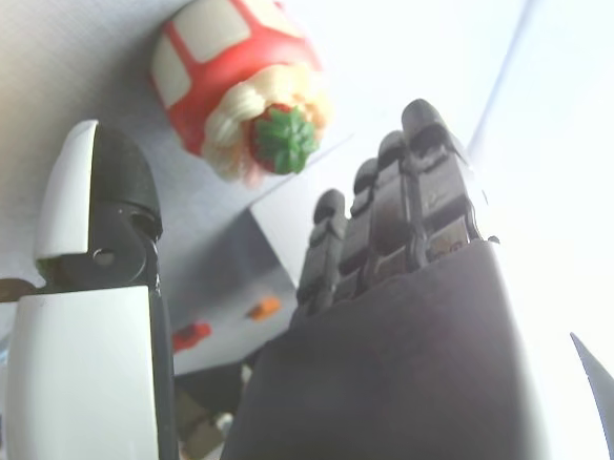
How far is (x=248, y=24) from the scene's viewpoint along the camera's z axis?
0.401ft

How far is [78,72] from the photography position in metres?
0.130

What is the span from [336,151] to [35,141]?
0.181 m

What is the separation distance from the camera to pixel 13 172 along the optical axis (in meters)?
0.149

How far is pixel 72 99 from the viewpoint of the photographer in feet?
0.447

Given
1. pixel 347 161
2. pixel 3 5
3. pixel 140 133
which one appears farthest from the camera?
pixel 347 161

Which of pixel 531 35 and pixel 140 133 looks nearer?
pixel 140 133

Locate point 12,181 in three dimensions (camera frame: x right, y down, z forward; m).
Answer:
(-0.124, -0.021, 0.152)

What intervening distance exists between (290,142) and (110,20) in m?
0.074

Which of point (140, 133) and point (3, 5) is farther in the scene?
point (140, 133)

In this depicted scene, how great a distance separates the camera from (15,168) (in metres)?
0.147

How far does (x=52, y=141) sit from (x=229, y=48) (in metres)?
0.086

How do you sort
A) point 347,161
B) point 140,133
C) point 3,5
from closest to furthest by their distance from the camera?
point 3,5 → point 140,133 → point 347,161

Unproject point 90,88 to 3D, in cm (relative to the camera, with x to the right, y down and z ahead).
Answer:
(-8.2, -5.4, 13.7)

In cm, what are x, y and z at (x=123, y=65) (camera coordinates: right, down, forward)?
(-6.9, -6.2, 13.6)

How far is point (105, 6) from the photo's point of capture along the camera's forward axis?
0.118 metres

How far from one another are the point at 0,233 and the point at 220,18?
0.147 metres

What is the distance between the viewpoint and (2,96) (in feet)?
0.403

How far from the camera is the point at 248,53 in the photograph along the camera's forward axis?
0.119 m

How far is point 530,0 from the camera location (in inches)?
9.68

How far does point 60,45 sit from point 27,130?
3.8 cm

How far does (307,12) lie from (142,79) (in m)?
0.079

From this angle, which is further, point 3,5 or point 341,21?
point 341,21
